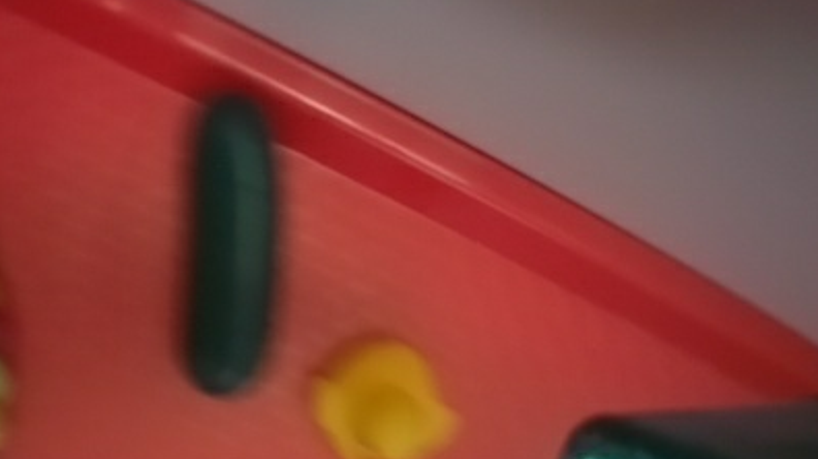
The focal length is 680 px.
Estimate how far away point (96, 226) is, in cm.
17.5
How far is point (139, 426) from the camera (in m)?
0.180
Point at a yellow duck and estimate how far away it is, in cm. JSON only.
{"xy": [379, 410], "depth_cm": 18.4}
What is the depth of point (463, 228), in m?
0.190
